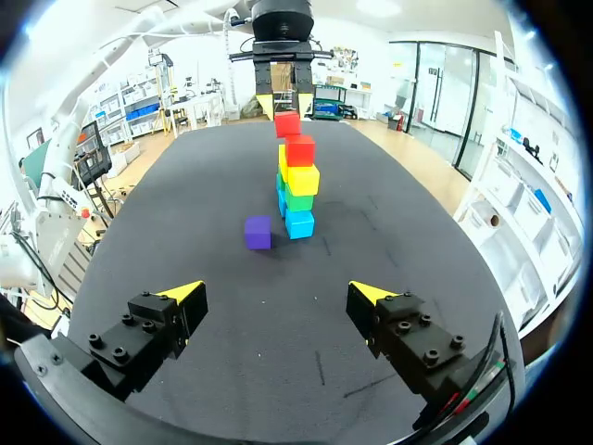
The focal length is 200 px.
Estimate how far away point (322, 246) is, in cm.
24.9
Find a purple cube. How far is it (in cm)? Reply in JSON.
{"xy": [258, 232], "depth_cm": 22.5}
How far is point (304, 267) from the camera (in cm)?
22.4
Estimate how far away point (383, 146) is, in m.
2.68
